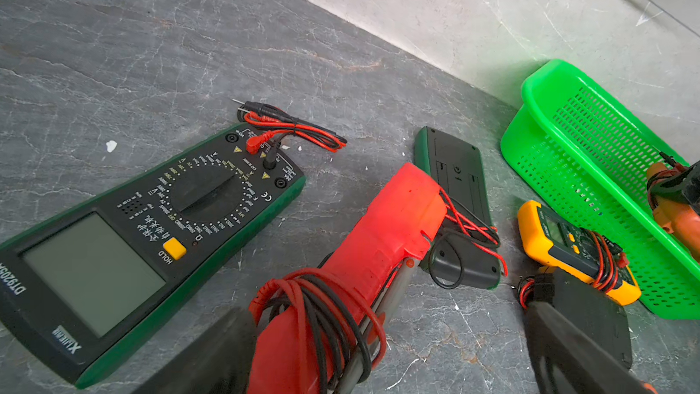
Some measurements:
Input: Picture this frame reflected across its vertical center line. On which side of the small orange multimeter at x=695, y=236, right or left, does the red multimeter at x=371, y=255 land?
Output: Right.
Input: A tight bounding box around the red multimeter at x=371, y=255 must grow to also include the small orange multimeter at x=695, y=236. Which side edge has to be pushed outward, the right or left one?
Output: Right.
